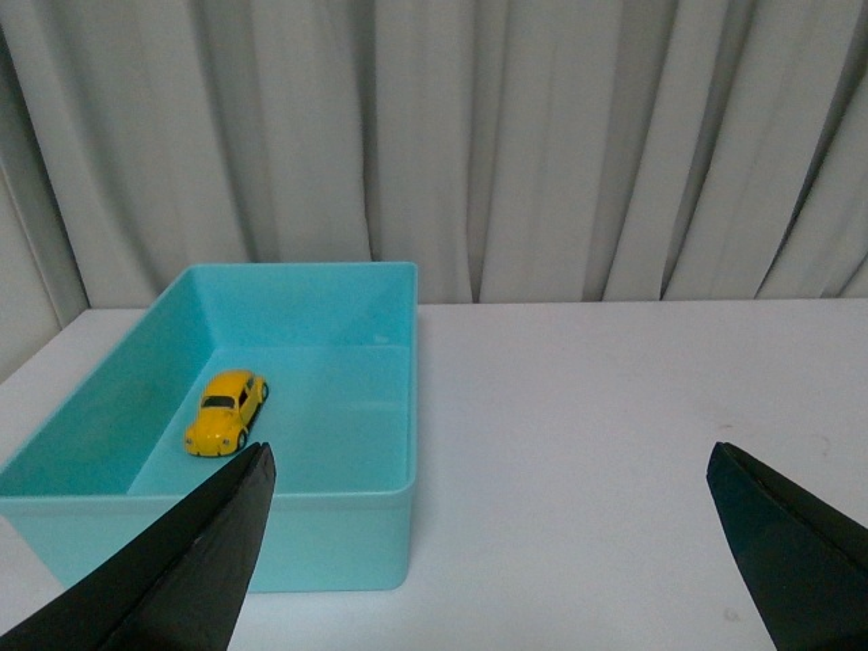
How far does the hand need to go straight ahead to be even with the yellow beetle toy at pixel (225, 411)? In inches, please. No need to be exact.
11in
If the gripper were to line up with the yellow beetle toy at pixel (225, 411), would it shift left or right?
Left
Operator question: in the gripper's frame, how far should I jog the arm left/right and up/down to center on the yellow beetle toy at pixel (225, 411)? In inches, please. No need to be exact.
7in to the left and 8in down
